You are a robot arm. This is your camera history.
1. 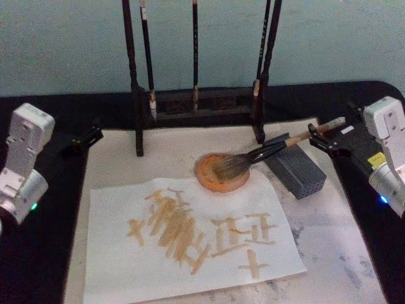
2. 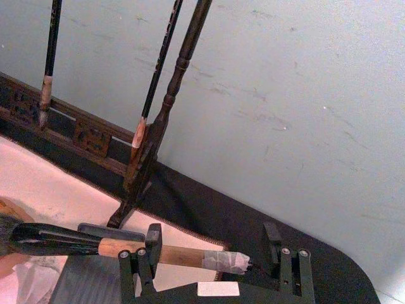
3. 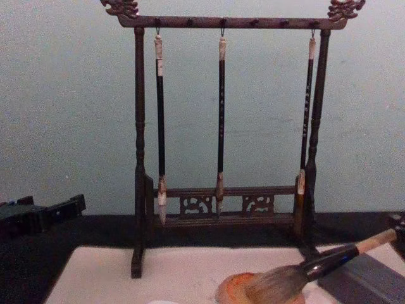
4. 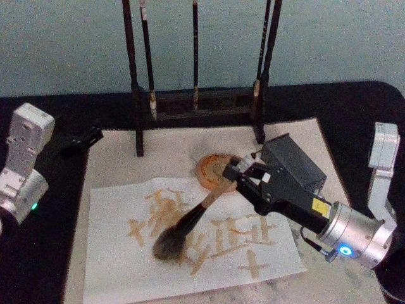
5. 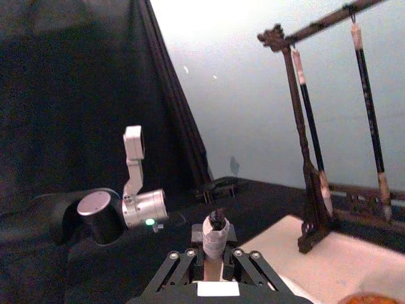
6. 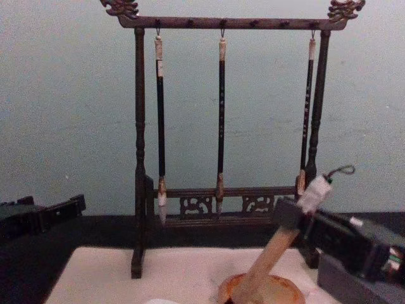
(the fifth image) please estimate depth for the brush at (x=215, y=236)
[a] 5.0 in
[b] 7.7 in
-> [a] 5.0 in
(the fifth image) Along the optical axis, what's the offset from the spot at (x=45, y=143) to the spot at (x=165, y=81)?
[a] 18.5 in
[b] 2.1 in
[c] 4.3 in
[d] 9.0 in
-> [d] 9.0 in
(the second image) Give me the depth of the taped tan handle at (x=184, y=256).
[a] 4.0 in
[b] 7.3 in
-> [b] 7.3 in
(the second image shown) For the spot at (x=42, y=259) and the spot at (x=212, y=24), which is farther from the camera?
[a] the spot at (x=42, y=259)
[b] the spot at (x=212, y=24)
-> [b] the spot at (x=212, y=24)
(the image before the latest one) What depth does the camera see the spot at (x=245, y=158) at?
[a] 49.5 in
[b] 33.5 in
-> [b] 33.5 in
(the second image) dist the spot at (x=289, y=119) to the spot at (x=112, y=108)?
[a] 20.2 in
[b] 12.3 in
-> [b] 12.3 in
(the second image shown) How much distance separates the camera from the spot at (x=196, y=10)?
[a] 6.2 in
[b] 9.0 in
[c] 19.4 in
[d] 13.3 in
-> [b] 9.0 in
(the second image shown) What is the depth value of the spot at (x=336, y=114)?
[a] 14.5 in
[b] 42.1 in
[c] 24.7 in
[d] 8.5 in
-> [a] 14.5 in
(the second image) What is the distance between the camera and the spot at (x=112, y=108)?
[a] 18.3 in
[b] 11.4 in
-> [a] 18.3 in
